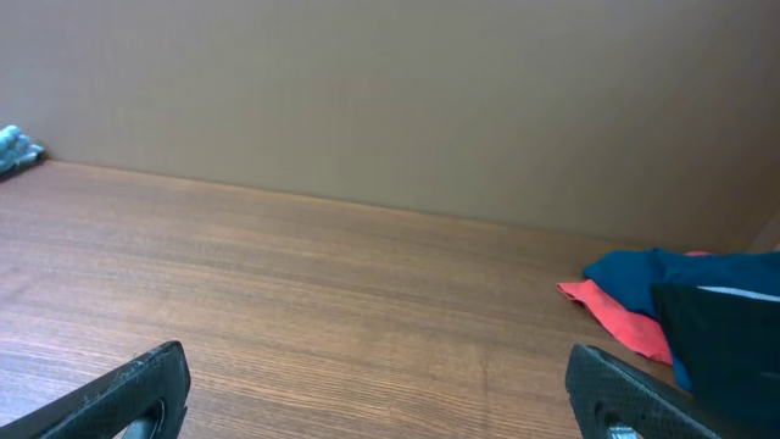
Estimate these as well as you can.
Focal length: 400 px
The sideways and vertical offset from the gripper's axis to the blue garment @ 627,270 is 27.1 centimeters to the right and 16.8 centimeters down.
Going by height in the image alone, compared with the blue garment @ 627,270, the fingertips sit lower.
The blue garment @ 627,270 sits 44.6 centimeters from the gripper's fingertips.
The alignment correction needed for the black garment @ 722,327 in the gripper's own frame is 29.6 centimeters to the right and 16.1 centimeters down.
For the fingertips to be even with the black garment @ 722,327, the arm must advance 20.6 centimeters.
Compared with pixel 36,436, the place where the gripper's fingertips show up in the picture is higher.
